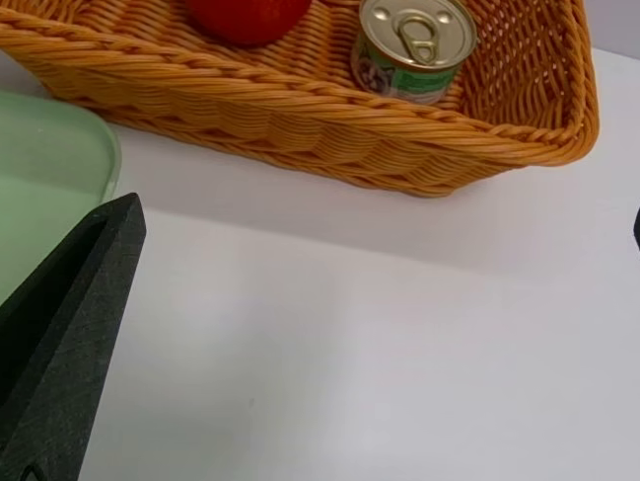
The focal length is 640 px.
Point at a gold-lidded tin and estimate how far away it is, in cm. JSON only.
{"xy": [417, 38], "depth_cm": 35.0}
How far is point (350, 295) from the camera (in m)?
0.315
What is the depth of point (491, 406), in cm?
30.2
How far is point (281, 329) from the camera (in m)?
0.297
